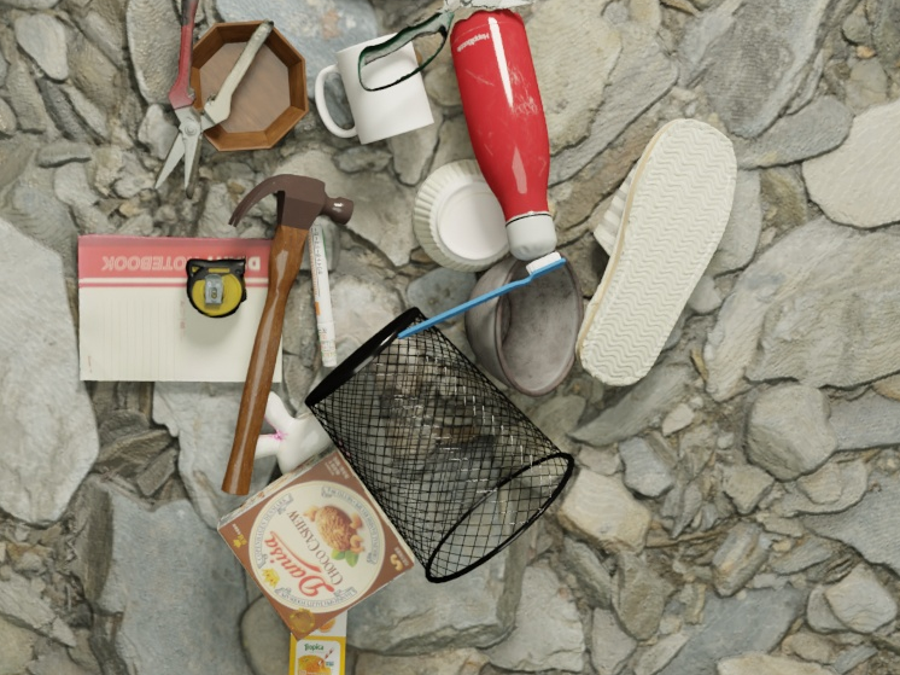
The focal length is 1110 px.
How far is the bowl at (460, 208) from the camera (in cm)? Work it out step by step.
Edges: (461, 159), (461, 271)
Physical size ≈ 11.1 cm
Size in pixels = 271 − 159 = 112 px
Distance = focal length × physical size ÷ size in pixels = 1110 × 11.1 ÷ 112 = 110.0 cm
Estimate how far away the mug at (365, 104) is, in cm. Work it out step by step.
Edges: (316, 107), (422, 77)
Physical size ≈ 10.7 cm
Size in pixels = √((422 − 316)² + (107 − 77)²) = 110 px
Distance = focal length × physical size ÷ size in pixels = 1110 × 10.7 ÷ 110 = 108.0 cm
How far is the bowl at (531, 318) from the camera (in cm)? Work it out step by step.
Edges: (523, 262), (523, 394)
Physical size ≈ 13.1 cm
Size in pixels = 394 − 262 = 132 px
Distance = focal length × physical size ÷ size in pixels = 1110 × 13.1 ÷ 132 = 110.2 cm
